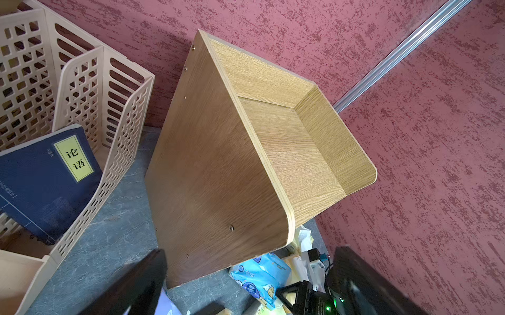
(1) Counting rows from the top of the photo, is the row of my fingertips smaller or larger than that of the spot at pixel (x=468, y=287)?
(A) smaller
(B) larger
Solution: (A)
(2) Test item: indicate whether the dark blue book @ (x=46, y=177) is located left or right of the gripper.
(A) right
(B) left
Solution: (B)
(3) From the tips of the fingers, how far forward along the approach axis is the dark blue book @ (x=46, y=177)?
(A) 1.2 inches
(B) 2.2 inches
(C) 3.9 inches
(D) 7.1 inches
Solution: (D)
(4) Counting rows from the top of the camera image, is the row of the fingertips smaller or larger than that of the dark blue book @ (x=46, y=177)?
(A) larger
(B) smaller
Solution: (A)
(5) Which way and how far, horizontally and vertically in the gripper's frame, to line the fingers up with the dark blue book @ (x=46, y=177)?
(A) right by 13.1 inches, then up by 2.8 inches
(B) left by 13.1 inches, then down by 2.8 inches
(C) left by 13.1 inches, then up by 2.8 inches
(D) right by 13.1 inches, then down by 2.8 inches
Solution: (B)
